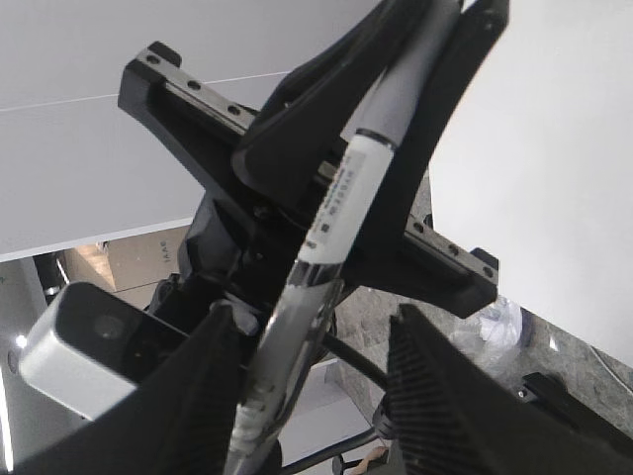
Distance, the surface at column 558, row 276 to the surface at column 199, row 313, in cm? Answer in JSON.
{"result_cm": 32.8}

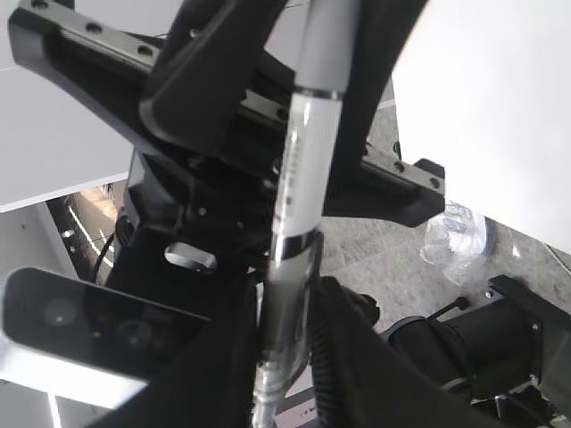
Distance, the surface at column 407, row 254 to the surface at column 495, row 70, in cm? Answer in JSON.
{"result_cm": 77.7}

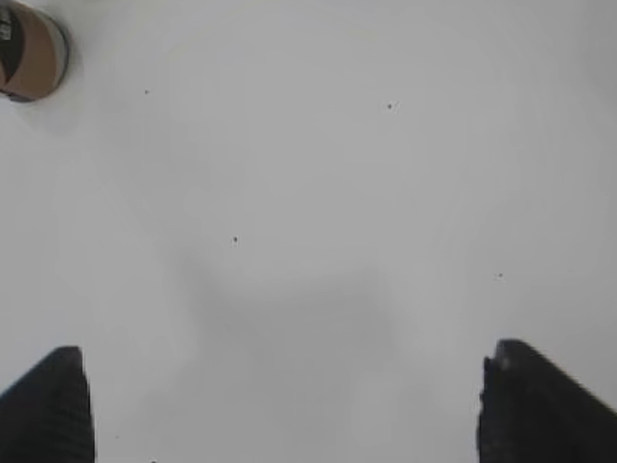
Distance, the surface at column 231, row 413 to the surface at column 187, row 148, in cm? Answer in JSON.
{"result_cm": 14.7}

